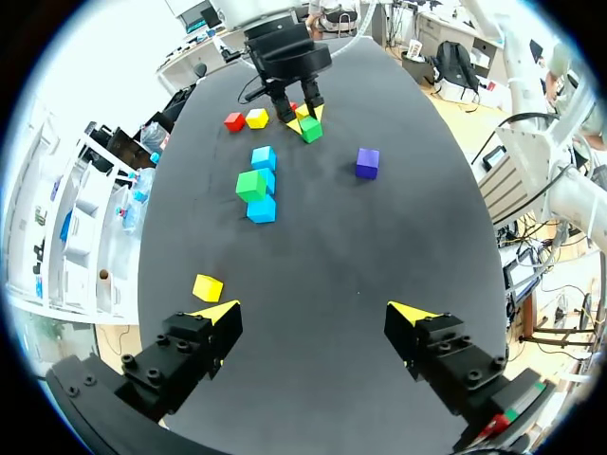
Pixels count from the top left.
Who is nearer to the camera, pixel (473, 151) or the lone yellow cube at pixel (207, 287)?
It looks like the lone yellow cube at pixel (207, 287) is nearer.
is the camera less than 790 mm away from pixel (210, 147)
yes
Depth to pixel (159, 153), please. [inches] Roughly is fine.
Looks like 59 in.
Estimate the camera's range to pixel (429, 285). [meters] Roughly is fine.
Around 0.22 m.
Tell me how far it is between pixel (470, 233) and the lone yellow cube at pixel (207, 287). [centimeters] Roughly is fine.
roughly 38 cm
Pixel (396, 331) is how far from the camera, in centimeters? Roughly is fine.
Looks like 9 cm.
